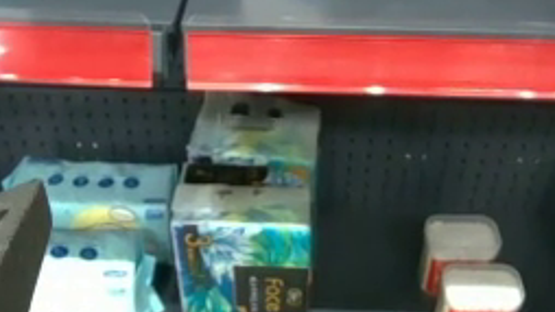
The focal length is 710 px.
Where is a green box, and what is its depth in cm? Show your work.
Position in the image: (248, 238)
Opposite edges: (175, 257), (311, 257)
Apparent size = 311 − 175 = 136 px
Actual size ≈ 13.0 cm
Distance from the camera = focal length × actual size / apparent size = 710 × 13.0 / 136 = 67.9 cm
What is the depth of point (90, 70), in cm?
50.4
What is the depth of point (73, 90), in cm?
86.7
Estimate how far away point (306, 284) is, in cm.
70.6
